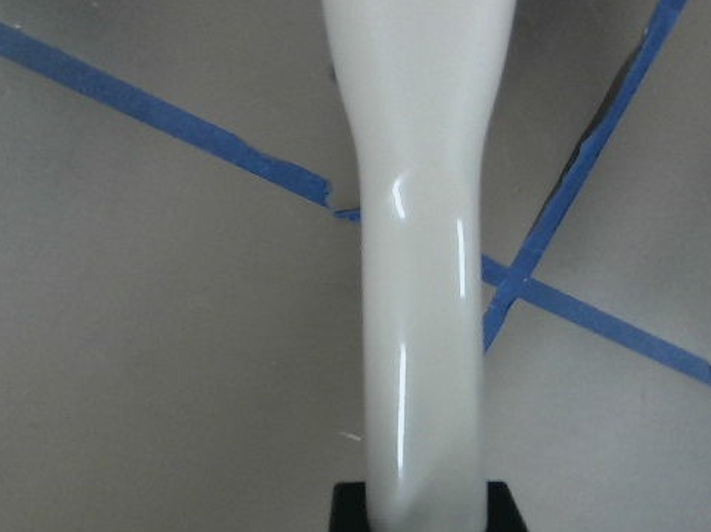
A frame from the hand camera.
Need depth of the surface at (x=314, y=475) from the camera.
29.2 cm
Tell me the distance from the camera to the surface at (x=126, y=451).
27.8 cm
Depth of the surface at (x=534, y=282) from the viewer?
27.5 cm
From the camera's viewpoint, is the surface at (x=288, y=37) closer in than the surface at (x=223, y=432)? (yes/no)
yes
